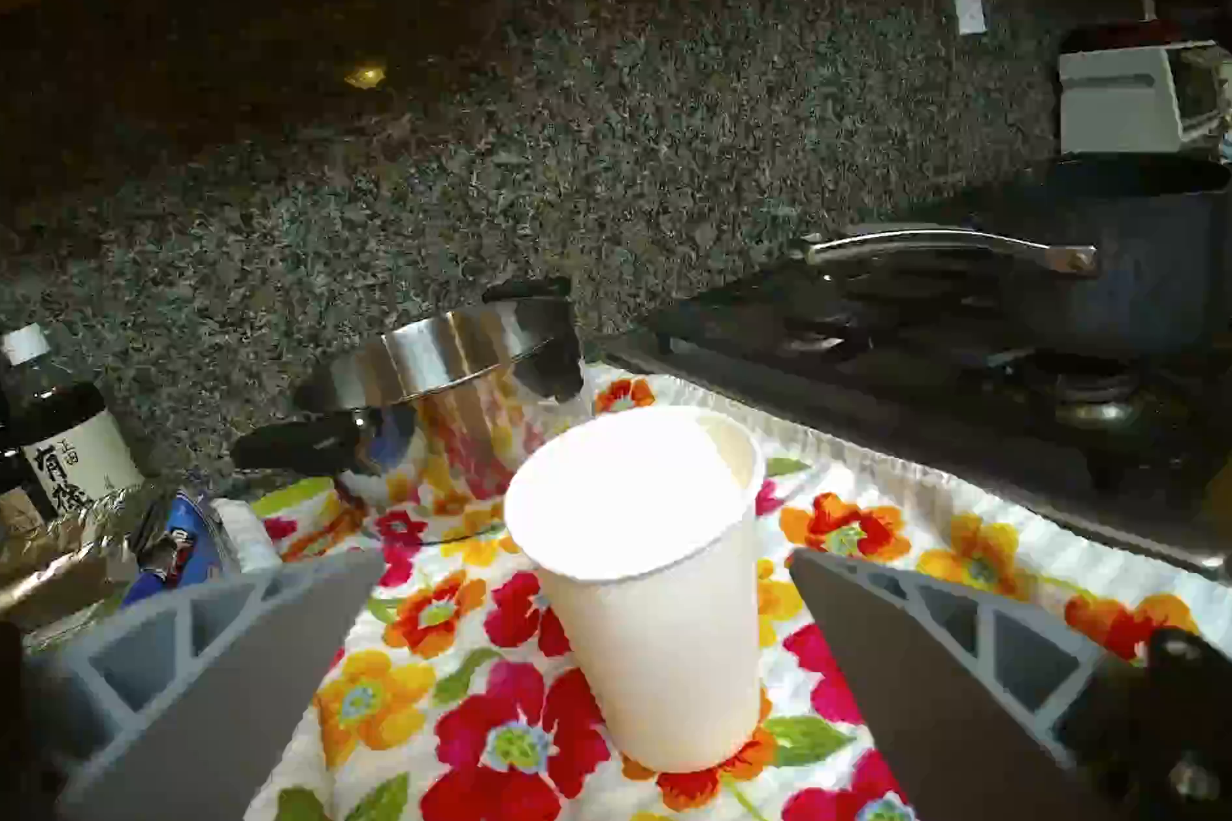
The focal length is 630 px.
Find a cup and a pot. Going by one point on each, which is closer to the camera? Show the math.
Cup: at (657, 616), depth ≈ 17.2 cm
Pot: at (431, 418), depth ≈ 33.6 cm
Depths: 17.2 < 33.6
Answer: cup
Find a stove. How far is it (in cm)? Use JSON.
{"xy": [901, 355], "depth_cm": 43.5}
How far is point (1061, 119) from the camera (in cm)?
100.5
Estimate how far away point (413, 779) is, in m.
0.231
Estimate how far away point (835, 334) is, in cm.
49.2
